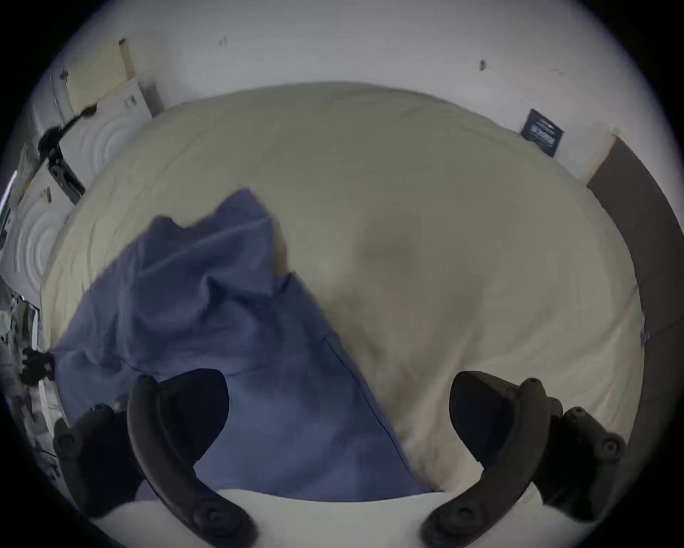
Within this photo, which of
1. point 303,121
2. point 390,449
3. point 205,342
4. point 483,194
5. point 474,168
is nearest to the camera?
point 390,449

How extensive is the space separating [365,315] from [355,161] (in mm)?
176

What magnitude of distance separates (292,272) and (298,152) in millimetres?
171

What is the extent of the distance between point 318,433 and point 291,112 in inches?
18.29

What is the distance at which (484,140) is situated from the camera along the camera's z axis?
0.927 ft

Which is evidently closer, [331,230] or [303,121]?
[331,230]

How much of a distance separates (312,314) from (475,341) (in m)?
0.122

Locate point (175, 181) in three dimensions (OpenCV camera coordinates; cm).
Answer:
(-24.5, -13.7, 21.1)

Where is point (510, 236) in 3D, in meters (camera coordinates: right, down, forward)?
(0.185, -0.042, 0.170)

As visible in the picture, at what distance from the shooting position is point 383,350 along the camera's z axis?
12.5 cm

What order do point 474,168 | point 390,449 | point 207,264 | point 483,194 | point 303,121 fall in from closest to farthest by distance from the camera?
point 390,449, point 207,264, point 483,194, point 474,168, point 303,121

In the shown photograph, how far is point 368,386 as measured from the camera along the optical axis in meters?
0.115

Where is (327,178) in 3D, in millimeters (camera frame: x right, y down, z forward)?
(-15, -101, 198)

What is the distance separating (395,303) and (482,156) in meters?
0.310

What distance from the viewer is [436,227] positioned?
17.1 centimetres

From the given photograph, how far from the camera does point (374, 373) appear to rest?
119 mm

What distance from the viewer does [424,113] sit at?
31.8 centimetres

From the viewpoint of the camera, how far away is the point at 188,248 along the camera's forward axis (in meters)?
0.147

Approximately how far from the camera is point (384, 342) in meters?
0.128

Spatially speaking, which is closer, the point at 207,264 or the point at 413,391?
the point at 413,391

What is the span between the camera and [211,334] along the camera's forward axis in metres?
0.124

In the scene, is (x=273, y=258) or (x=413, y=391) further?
(x=273, y=258)

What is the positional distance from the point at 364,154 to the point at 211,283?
218 mm
